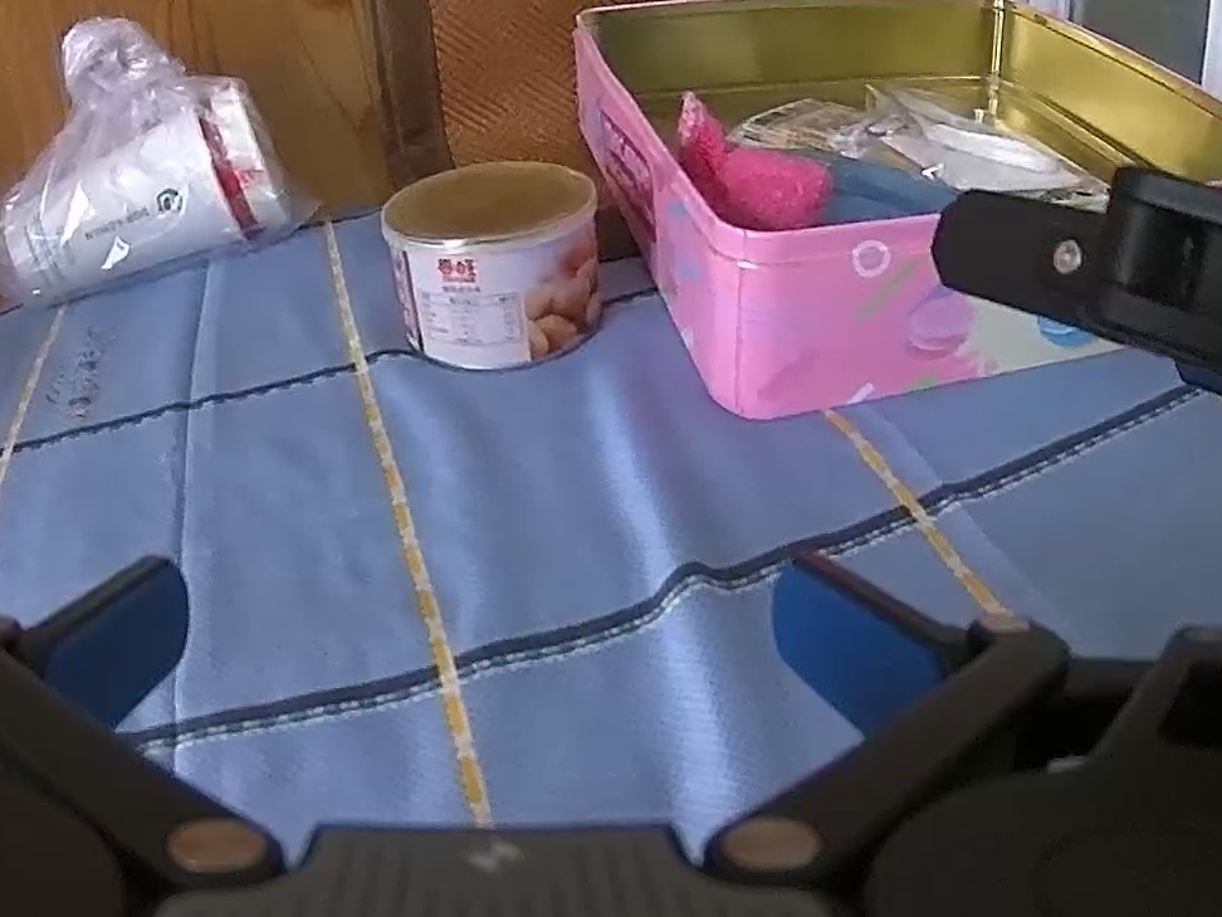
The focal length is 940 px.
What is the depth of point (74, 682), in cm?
9.8
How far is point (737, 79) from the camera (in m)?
0.540
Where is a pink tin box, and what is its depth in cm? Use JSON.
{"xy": [816, 318], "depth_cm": 28.5}
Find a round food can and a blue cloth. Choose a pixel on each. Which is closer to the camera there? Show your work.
Round food can: pixel (494, 245), depth ≈ 32.7 cm
Blue cloth: pixel (599, 523), depth ≈ 27.5 cm
Compare the depths: 27.5 < 32.7
Closer: blue cloth
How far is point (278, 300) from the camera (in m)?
0.429
